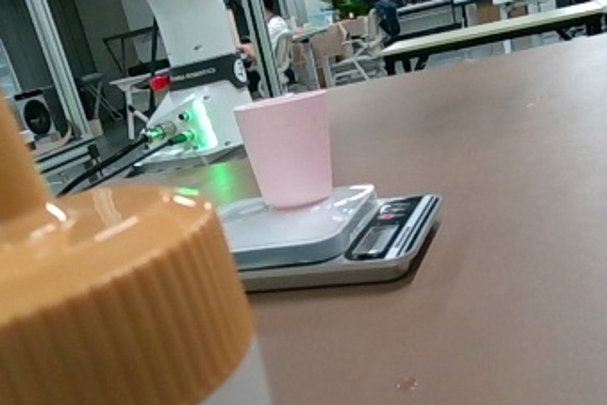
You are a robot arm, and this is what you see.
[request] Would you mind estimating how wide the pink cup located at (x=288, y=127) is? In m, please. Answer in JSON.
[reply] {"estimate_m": 0.065}
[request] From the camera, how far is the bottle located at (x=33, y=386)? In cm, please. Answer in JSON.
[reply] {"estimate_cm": 6.5}
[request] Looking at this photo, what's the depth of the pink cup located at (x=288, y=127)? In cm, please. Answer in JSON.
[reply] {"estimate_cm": 53.5}
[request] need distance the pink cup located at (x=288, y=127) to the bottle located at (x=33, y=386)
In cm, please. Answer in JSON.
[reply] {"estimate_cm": 48.8}
